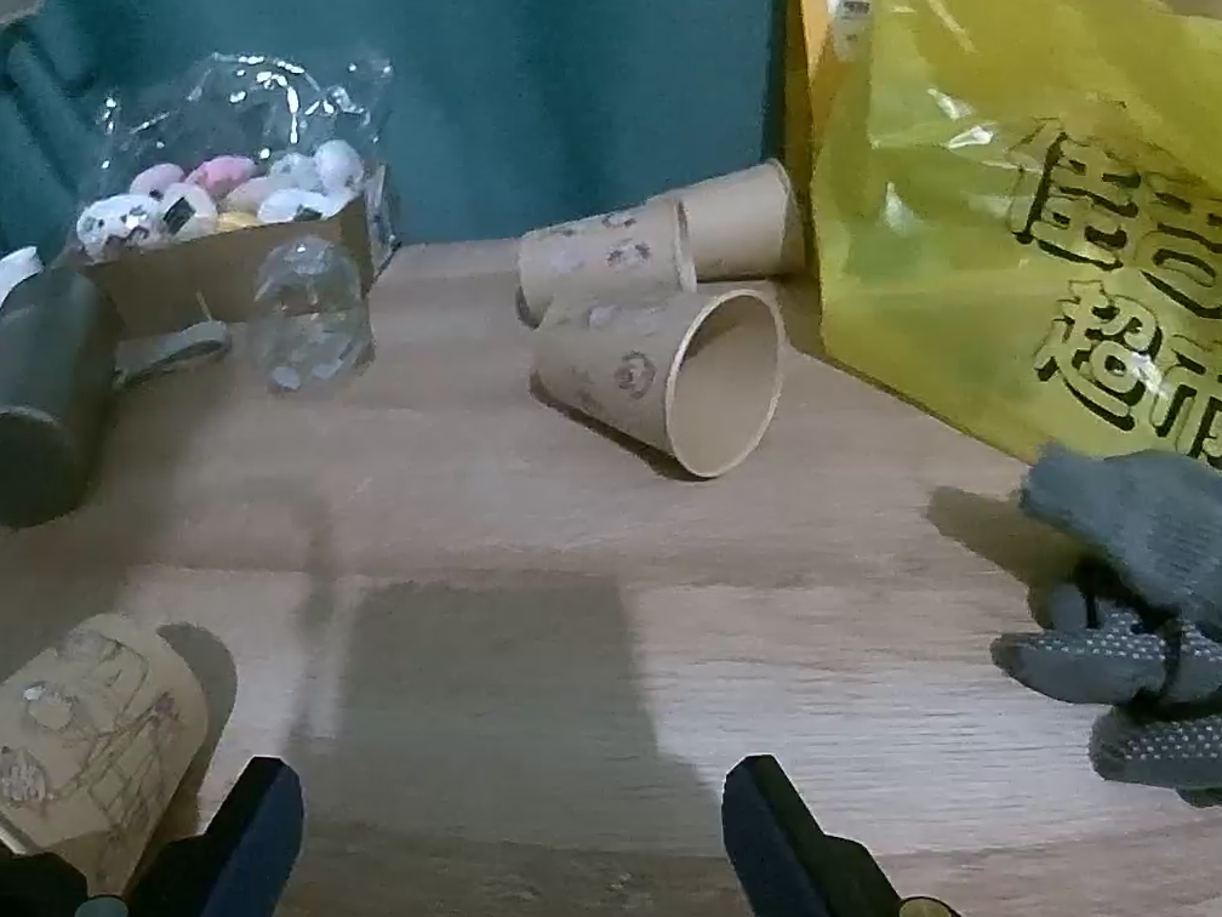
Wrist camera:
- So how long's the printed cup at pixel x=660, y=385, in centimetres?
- The maximum extent of the printed cup at pixel x=660, y=385 is roughly 9.8 centimetres.
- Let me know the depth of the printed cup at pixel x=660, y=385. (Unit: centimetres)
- The distance from the camera to the printed cup at pixel x=660, y=385 is 25.0 centimetres.
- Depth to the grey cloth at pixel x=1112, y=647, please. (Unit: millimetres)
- The distance from the camera to the grey cloth at pixel x=1112, y=647 is 169 millimetres.
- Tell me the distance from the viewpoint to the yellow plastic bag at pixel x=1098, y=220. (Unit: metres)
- Along the camera's viewing axis, the yellow plastic bag at pixel x=1098, y=220 is 0.216 metres out.
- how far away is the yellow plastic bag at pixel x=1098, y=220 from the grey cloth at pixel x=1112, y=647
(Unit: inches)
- Measured in 3D, the distance from the grey cloth at pixel x=1112, y=647 to the yellow plastic bag at pixel x=1098, y=220 is 7.4 inches.
